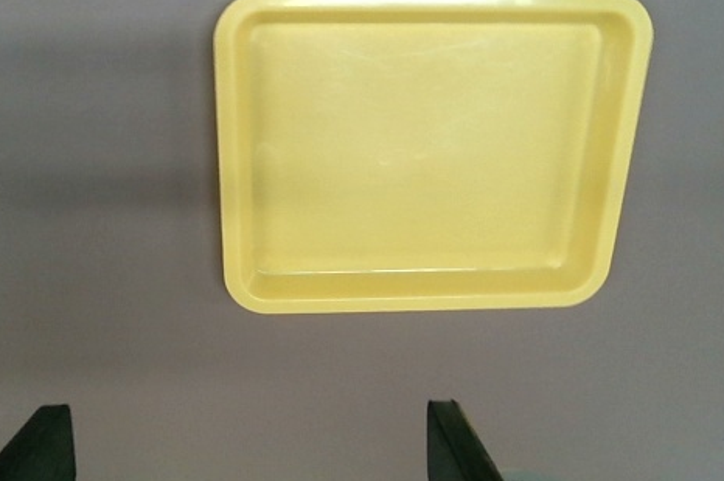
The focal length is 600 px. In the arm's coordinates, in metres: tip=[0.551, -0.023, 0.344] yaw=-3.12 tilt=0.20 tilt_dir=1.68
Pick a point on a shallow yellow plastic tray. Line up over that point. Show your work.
Shallow yellow plastic tray: at (241, 145)
Spot straight below the gripper: (265, 135)
Gap right in the picture ≈ -0.019 m
Gap up in the picture ≈ -0.003 m
Picture right, in the arm's axes = (cos(yaw), sin(yaw)) = (cos(-3.12), sin(-3.12)) = (-1.000, -0.022)
Picture up, in the arm's axes = (-sin(yaw), cos(yaw)) = (0.022, -1.000)
Move = gap right × picture right + gap up × picture up = -0.019 × (-1.000, -0.022) + (-0.003) × (0.022, -1.000) = (0.019, 0.003) m
New position = tip + move = (0.551, -0.023) + (0.019, 0.003) = (0.570, -0.020) m
Distance to move = √(0.019² + 0.003²) = 0.019 m
Lined up already (within 0.02 m)? 0.019 < 0.02, so yes
